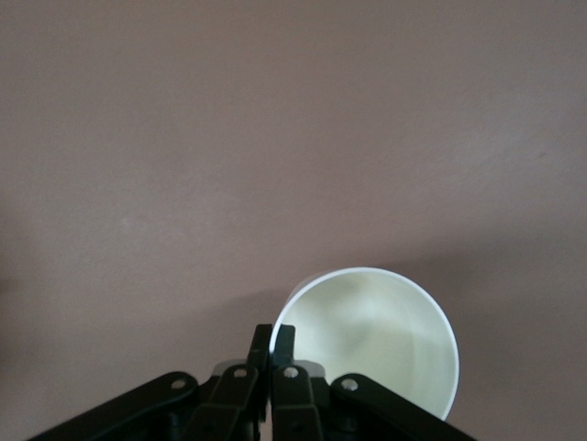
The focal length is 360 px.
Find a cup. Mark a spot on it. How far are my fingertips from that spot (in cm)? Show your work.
Where the fingertips would meet: at (274, 359), depth ≈ 16.4 cm
Cup: at (368, 322), depth ≈ 21.0 cm
Forward = object depth - fingertip depth = 21.0 - 16.4 = 4.6 cm
Right of the fingertips ≈ 5.3 cm
Down from the fingertips ≈ -0.5 cm
Distance = √(forward² + right² + down²) = √(4.6² + 5.3² + (-0.5)²) = 7.0 cm
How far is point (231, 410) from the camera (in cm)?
9.2
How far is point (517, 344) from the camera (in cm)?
27.7
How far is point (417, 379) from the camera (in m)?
0.172
